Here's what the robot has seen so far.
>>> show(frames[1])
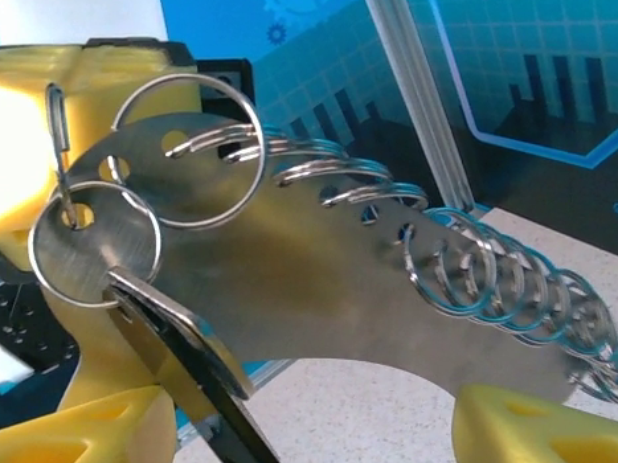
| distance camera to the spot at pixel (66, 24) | 15.7 centimeters. |
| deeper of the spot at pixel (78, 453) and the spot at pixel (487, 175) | The spot at pixel (487, 175). |
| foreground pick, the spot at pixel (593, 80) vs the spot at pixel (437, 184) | The spot at pixel (593, 80). |
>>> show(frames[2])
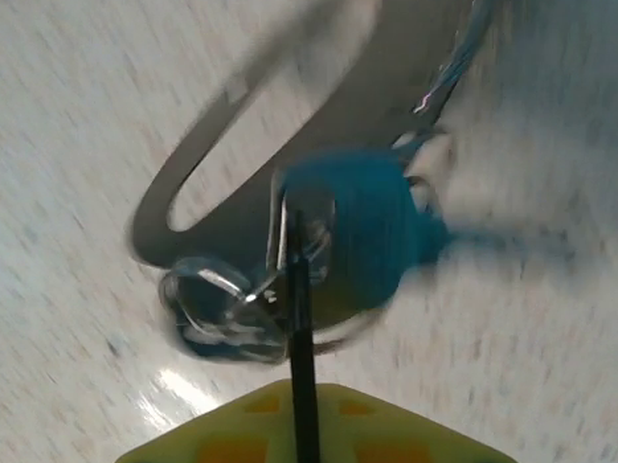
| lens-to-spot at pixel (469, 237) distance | 16.1 centimeters. |
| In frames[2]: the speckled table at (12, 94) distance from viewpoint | 22.6 centimeters. |
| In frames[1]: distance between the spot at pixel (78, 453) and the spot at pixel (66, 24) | 13.6 centimeters. |
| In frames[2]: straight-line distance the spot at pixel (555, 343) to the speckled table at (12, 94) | 23.7 centimeters. |
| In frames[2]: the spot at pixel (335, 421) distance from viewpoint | 7.6 centimeters. |
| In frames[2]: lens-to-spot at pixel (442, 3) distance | 16.3 centimeters. |
